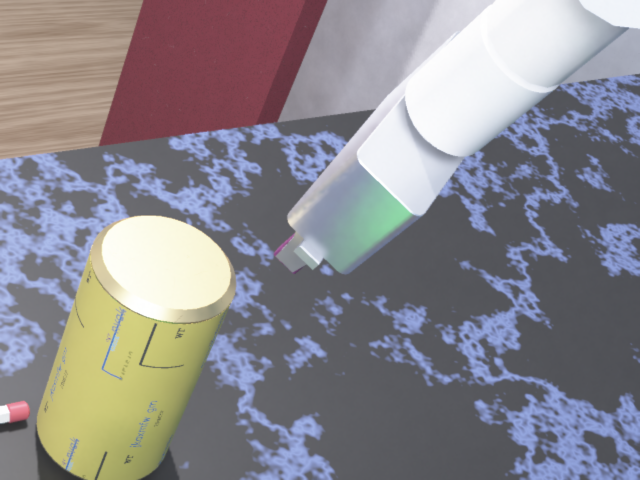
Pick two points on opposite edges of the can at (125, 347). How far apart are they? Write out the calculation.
Real size: about 6.4 cm
Edges: (67, 322), (197, 378)
Size in the image = sqrt((197 - 67)^2 + (378 - 322)^2) = 142 px
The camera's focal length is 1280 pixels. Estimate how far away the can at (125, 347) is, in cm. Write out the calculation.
Distance from the camera = focal length * real size / size in the image = 1280 * 6.4 / 142 = 57.7 cm
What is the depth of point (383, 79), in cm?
195.1
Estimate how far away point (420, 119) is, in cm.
51.6
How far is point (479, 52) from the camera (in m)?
0.49
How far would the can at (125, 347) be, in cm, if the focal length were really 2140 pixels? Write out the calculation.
Distance from the camera = focal length * real size / size in the image = 2140 * 6.4 / 142 = 96.5 cm
